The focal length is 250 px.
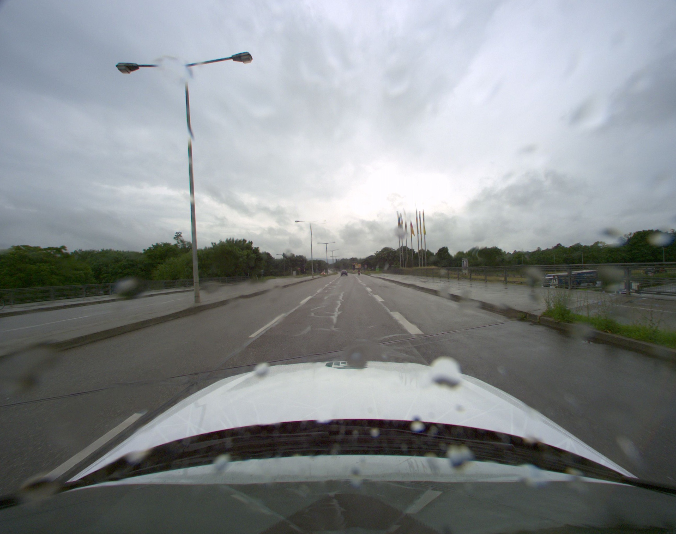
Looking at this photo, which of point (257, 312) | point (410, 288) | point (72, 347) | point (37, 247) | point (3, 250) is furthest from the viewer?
point (37, 247)

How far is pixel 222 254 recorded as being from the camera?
47.2 metres

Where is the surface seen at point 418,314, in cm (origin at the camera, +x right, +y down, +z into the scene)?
(236, 149, 783)

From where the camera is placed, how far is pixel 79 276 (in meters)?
55.9

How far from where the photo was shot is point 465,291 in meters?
12.3

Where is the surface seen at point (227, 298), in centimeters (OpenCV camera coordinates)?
(-544, 154, 1197)

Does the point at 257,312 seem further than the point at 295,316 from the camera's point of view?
Yes

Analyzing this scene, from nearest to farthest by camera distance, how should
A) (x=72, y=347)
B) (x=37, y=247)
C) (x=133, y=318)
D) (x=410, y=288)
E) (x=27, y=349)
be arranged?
(x=27, y=349)
(x=72, y=347)
(x=133, y=318)
(x=410, y=288)
(x=37, y=247)

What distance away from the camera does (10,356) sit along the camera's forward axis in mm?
4265

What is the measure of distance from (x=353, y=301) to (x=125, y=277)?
84.4m

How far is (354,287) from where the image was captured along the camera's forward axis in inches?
810

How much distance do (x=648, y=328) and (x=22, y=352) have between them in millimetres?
10862

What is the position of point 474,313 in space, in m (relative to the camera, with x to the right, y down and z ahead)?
(3.97, 1.42, 7.60)

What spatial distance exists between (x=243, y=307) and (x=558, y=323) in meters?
9.86

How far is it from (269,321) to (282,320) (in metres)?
0.39

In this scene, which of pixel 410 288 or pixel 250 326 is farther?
pixel 410 288

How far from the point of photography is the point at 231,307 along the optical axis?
10241mm

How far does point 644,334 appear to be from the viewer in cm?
437

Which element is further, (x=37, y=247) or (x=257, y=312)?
(x=37, y=247)

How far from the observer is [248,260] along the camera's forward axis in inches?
2079

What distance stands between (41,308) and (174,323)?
48.4ft

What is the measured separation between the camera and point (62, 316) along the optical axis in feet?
35.6

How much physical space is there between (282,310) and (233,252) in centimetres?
4468
